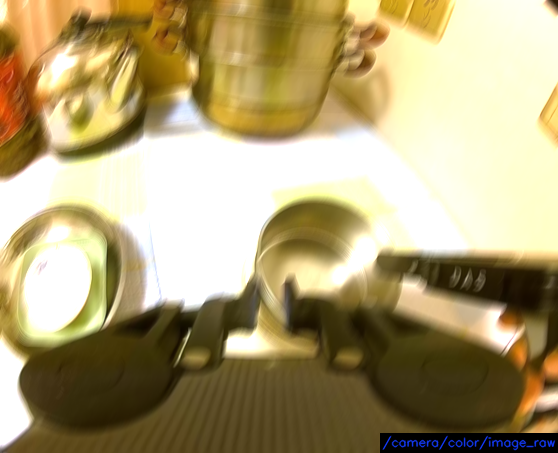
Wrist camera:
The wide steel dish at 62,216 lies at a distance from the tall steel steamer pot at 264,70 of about 0.339m.
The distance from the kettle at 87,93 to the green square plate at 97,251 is 0.249m.
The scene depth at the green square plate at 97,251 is 0.259m.
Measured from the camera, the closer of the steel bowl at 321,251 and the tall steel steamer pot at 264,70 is the steel bowl.
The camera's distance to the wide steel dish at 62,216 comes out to 0.253m.
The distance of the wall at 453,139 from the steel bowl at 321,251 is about 0.344m.
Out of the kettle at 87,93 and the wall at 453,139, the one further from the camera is the wall.
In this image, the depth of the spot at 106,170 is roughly 0.348m.
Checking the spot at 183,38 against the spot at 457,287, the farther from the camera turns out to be the spot at 183,38.
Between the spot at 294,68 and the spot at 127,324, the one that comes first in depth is the spot at 127,324.
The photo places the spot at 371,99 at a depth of 0.503m.
